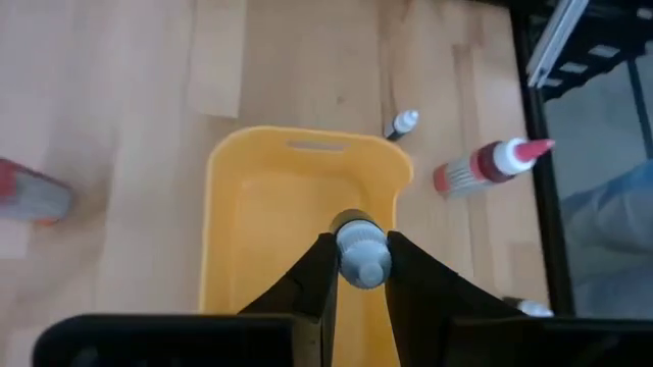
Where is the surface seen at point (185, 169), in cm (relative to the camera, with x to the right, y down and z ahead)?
(-12.2, -1.4, 27.7)

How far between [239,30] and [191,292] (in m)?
0.243

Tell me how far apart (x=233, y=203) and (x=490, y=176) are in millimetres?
217

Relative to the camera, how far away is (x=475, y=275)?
1.093ft

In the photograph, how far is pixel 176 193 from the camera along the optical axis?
0.890ft

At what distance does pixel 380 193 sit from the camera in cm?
28.3

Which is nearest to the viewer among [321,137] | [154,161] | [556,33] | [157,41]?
[321,137]

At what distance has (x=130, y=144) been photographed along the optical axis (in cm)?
26.9

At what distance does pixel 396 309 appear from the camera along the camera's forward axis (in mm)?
82

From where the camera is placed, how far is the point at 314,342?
0.150ft

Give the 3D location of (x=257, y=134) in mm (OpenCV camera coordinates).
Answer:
(-53, -39, 243)

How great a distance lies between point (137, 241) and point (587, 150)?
1.535 meters

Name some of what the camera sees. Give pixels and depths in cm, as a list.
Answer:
- food coloring bottle (362,256): 9.3 cm

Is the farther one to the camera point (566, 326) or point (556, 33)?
point (556, 33)

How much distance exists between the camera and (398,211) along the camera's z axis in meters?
0.324

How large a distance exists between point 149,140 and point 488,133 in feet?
1.142

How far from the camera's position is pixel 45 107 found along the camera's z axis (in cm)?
25.7

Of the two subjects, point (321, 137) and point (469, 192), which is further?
point (469, 192)
